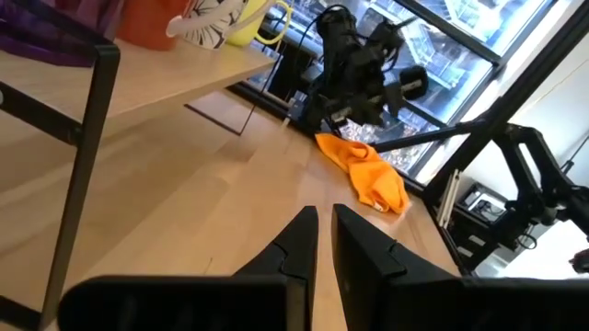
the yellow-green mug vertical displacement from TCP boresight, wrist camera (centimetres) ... 8.3 up
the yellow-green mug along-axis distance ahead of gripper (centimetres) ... 34.6
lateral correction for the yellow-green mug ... left
